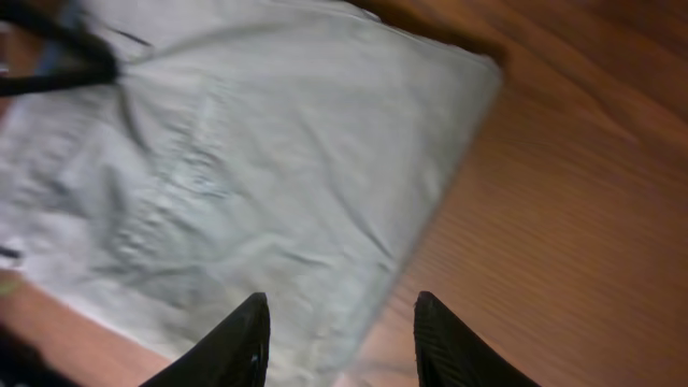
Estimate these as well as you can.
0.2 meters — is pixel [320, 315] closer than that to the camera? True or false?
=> False
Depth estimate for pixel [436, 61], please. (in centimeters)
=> 21.4 centimeters
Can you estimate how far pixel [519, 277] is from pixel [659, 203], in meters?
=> 0.090 meters
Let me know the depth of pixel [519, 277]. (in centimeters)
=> 22.6 centimeters
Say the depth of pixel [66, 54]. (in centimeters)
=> 22.4 centimeters
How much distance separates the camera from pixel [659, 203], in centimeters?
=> 20.6 centimeters
